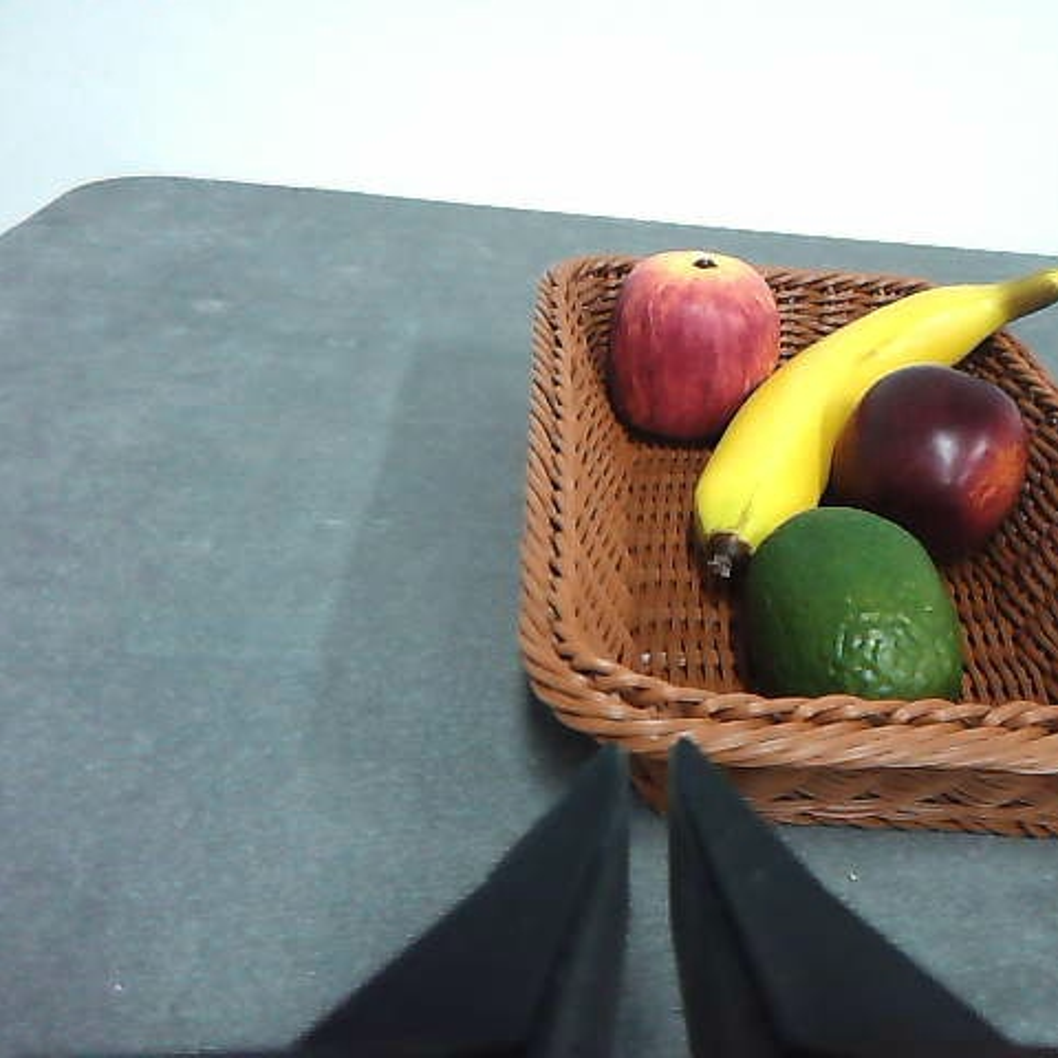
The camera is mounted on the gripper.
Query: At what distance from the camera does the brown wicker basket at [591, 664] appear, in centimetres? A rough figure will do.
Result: Approximately 22 cm.
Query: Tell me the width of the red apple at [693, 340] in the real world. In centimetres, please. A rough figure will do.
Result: I'd say 7 cm.
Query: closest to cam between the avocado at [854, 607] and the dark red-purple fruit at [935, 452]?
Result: The nearer one is the avocado.
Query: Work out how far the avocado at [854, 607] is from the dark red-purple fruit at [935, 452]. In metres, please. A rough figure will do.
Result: roughly 0.10 m
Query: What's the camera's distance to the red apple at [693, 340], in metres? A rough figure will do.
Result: 0.38 m or so.
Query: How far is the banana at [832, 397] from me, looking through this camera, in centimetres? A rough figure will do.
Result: Roughly 37 cm.
